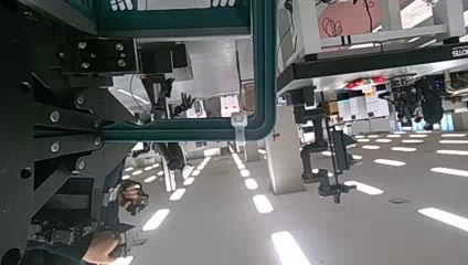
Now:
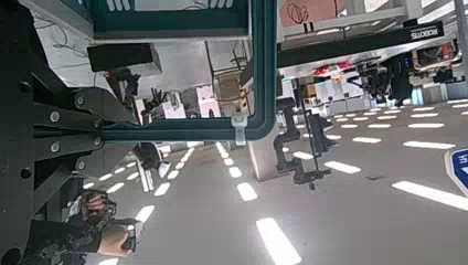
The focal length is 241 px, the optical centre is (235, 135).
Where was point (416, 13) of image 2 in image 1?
[458, 31]
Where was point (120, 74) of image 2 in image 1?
[155, 76]
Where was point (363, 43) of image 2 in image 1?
[400, 58]
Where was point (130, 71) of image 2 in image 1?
[164, 74]
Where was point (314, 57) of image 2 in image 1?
[350, 69]
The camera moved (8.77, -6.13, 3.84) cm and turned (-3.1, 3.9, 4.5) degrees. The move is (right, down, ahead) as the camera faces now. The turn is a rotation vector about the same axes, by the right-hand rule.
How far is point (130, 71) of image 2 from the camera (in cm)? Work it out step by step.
Match in image 1: (164, 74)
Lens distortion: small
With the camera's turn undone = (164, 74) rotated by (3.1, -3.9, -4.5) degrees = (139, 65)
Shift in x = 139 - 130 = 9 px, too small to triangulate
Depth by eye: about 244.8 cm
